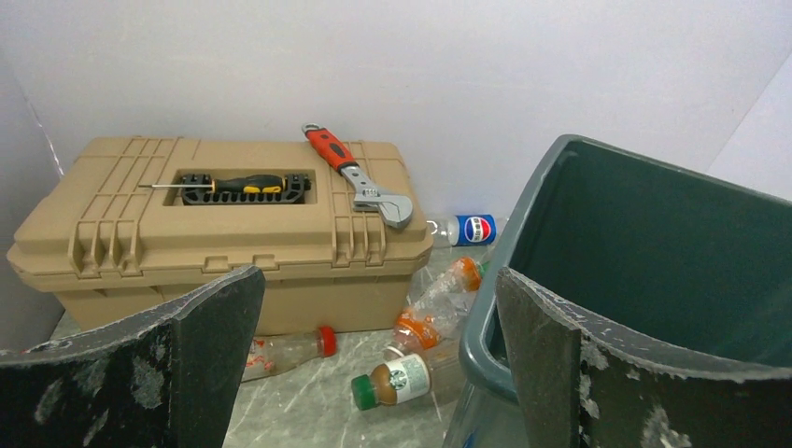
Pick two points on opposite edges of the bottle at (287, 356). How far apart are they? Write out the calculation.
Actual span ≈ 4.4 cm
Endpoints: (284, 335), (290, 368)
Span in pixels = √((290 - 284)² + (368 - 335)²) = 34 px
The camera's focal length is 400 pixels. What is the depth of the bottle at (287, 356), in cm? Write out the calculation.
Depth = focal length · actual span / span in pixels = 400 · 4.4 / 34 = 51.8 cm
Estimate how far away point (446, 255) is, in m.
0.757
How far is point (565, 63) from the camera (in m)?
0.640
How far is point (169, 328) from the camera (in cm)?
8.8
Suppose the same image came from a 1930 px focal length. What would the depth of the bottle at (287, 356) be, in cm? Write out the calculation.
Depth = focal length · actual span / span in pixels = 1930 · 4.4 / 34 = 249.8 cm
